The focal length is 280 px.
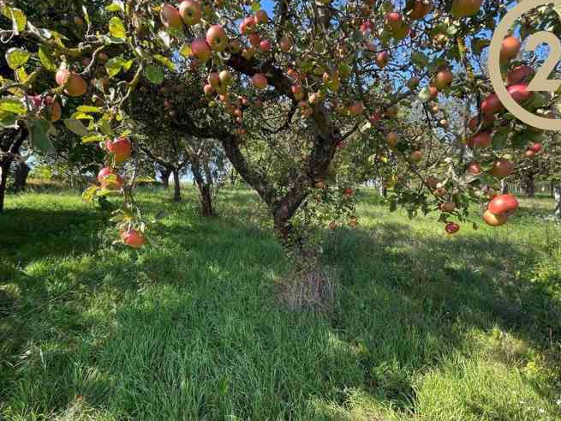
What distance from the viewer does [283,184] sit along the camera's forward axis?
476cm

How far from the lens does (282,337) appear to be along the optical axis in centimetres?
291

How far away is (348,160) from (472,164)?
13.4 ft

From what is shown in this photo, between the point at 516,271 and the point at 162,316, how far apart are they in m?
5.94

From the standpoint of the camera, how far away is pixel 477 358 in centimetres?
265

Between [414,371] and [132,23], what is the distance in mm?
3155

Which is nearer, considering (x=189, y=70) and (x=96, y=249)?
(x=189, y=70)

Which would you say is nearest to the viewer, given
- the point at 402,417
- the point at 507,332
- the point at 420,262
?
the point at 402,417

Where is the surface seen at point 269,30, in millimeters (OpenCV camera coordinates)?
(-110, -1640, 2646)

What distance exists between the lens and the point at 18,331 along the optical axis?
9.44 feet

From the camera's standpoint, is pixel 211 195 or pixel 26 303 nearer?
pixel 26 303

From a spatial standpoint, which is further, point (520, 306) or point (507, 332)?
point (520, 306)

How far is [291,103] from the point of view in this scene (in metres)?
3.93

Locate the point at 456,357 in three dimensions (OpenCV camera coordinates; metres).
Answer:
(1.71, 1.44, 2.68)

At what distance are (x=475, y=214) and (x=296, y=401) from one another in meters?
12.0

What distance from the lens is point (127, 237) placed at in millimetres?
1257

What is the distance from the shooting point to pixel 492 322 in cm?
332

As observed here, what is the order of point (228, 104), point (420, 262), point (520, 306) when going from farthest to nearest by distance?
point (420, 262) > point (520, 306) > point (228, 104)

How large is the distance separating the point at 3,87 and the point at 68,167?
100 cm

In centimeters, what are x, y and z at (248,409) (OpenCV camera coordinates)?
(-26, 160, 212)

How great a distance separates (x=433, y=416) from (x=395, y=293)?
195 cm

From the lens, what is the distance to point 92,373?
7.68 ft

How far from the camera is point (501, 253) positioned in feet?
20.3
